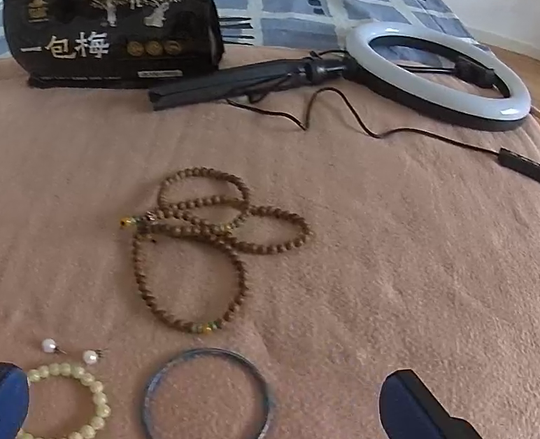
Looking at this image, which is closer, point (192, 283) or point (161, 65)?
point (192, 283)

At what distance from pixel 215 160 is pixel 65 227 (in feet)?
0.446

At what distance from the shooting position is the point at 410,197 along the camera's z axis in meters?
0.348

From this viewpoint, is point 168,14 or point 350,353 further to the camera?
point 168,14

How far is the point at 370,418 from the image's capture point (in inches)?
8.69

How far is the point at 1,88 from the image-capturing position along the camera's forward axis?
0.441 m

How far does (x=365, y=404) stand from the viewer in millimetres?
226

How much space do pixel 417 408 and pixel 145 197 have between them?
0.277 m

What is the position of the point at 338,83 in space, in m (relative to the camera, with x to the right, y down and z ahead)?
(0.081, -0.152, 0.466)

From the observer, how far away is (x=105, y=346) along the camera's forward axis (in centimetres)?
23.8

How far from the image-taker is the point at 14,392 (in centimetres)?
8.9

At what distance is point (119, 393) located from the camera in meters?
0.218

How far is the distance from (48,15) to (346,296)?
1.329 ft

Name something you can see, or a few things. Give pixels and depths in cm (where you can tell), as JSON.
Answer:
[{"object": "pink blanket", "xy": [442, 316], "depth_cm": 27.0}, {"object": "ring light", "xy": [438, 75]}, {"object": "long brown bead strand", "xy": [204, 239]}, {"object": "blue bangle", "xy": [208, 407]}, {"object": "cream bead bracelet", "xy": [75, 418]}, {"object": "black bag", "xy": [113, 26], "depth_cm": 38.7}]

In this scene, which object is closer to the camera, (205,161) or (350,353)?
(350,353)

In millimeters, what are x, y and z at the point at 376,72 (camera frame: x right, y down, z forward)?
(122, -162, 450)

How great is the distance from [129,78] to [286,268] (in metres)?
0.284

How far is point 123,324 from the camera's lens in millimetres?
249
